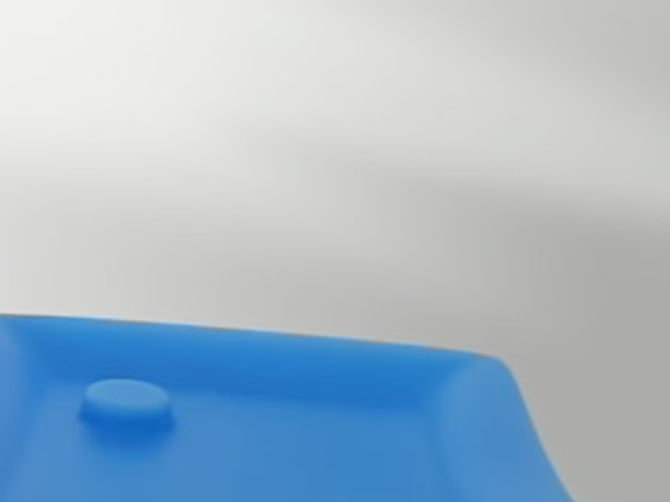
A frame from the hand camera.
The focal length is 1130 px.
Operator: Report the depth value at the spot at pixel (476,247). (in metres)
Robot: 0.241 m
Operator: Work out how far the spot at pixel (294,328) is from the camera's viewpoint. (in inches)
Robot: 9.5 in
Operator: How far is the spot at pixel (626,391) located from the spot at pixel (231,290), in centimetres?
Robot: 8.8 cm
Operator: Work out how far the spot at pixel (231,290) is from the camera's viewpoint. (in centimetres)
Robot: 23.9 cm
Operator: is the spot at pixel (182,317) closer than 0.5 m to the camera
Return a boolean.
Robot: True
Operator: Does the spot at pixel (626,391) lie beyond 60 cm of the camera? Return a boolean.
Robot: False
